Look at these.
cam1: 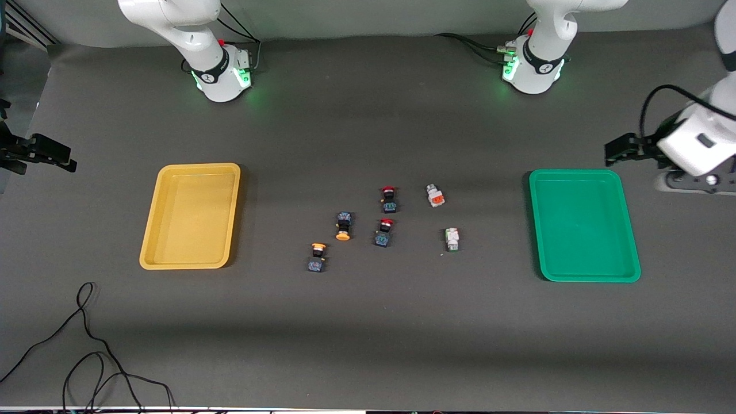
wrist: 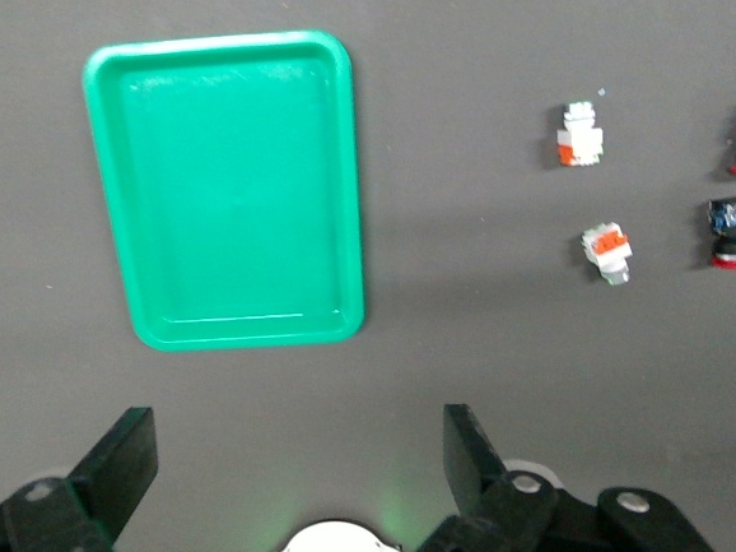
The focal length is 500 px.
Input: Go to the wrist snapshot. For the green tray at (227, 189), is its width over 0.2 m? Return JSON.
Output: {"estimate": true}
